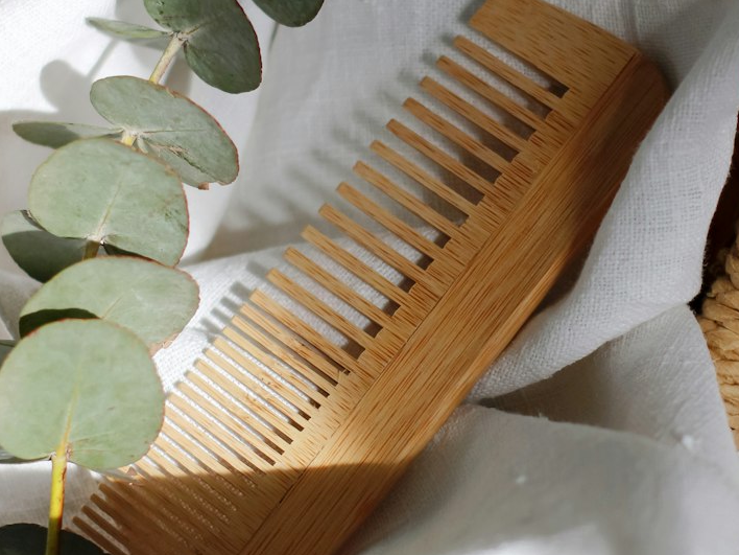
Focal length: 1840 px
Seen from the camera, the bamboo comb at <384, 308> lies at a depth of 39.7 cm.
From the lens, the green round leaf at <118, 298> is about 34.9 cm away.
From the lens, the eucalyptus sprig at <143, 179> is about 35.7 cm away.
